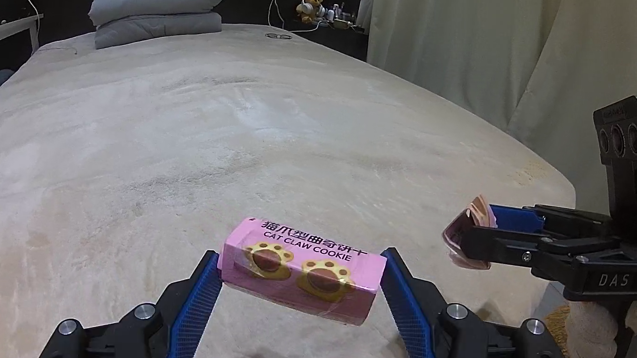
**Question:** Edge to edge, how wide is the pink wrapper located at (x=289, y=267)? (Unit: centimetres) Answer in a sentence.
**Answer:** The width of the pink wrapper located at (x=289, y=267) is 2.9 centimetres.

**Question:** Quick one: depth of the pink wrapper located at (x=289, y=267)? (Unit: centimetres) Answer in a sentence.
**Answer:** From the viewpoint of this photo, the pink wrapper located at (x=289, y=267) is 9.8 centimetres away.

